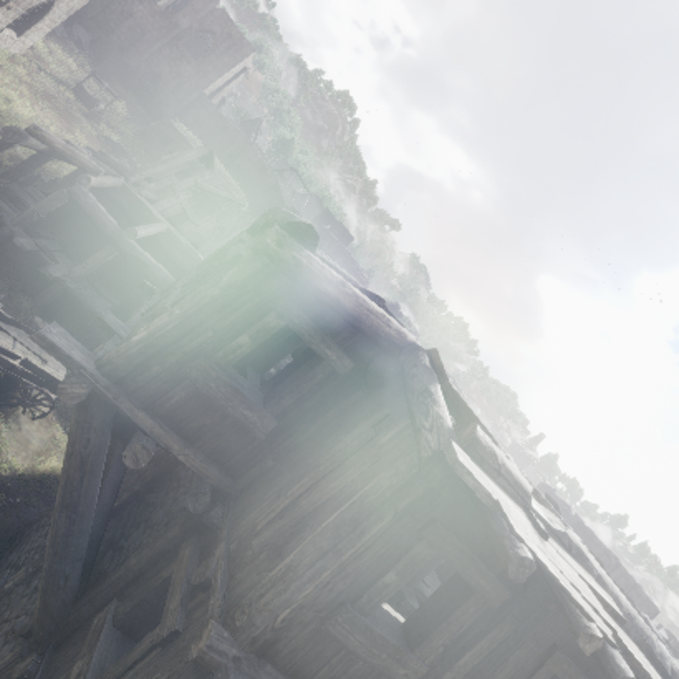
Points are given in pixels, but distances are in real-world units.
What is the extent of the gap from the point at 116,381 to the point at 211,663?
321 cm

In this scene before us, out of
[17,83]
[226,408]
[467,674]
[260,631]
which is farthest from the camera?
[17,83]

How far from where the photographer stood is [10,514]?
495 inches

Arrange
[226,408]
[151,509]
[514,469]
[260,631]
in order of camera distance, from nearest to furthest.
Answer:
[260,631] → [514,469] → [226,408] → [151,509]

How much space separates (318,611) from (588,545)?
35.7 metres

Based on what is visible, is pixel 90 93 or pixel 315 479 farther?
pixel 90 93

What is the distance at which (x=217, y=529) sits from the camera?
683cm

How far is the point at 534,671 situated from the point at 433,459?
10.0ft

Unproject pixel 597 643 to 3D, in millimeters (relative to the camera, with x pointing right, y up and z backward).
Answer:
(2142, -2495, -4360)

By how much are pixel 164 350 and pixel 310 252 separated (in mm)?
2100

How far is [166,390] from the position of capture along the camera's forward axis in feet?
22.2

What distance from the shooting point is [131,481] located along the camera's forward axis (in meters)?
10.2

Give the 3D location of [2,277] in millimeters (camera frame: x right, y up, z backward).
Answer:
(-10304, 2020, -17578)

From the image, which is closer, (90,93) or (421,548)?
(421,548)

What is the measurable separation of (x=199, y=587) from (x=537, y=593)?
139 inches

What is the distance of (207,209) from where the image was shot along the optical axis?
22.8 metres

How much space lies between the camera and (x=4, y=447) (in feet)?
43.5

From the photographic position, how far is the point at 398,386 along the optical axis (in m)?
6.80

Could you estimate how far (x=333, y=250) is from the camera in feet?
249

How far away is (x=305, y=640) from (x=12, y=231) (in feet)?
56.7

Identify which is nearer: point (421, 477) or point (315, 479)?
point (421, 477)

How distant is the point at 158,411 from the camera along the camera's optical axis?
22.3ft

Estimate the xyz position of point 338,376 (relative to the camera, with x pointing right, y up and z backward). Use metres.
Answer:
(0.02, -0.47, -7.17)
